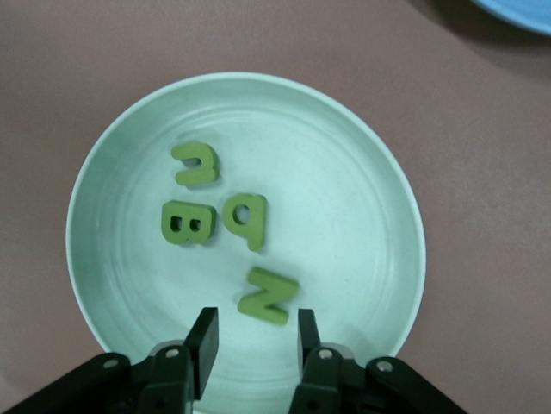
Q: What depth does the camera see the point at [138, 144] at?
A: About 18.5 cm
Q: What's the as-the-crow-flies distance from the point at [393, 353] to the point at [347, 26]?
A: About 17.3 cm
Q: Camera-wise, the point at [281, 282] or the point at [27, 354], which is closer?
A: The point at [281, 282]
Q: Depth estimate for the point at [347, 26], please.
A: About 17.5 cm
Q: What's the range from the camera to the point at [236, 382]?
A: About 20.8 cm
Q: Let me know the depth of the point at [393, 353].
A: About 17.3 cm
